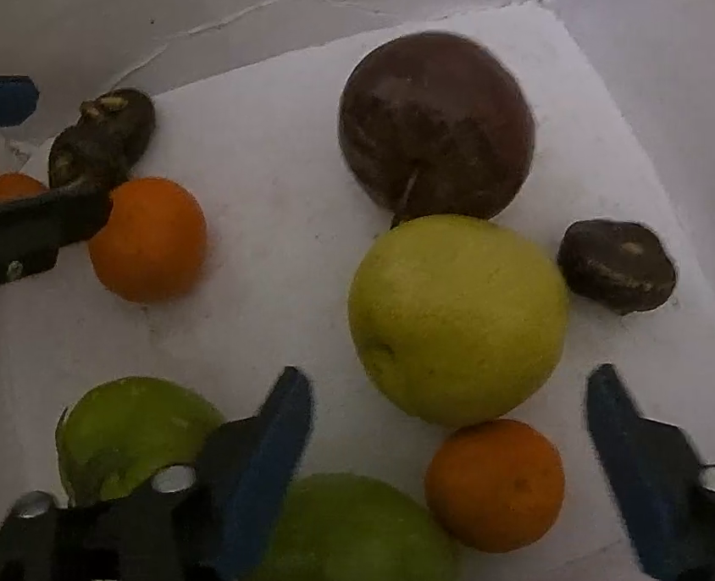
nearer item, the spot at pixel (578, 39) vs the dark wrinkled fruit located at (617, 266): the dark wrinkled fruit located at (617, 266)
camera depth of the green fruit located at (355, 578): 11.4cm
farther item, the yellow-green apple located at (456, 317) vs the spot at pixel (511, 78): the spot at pixel (511, 78)
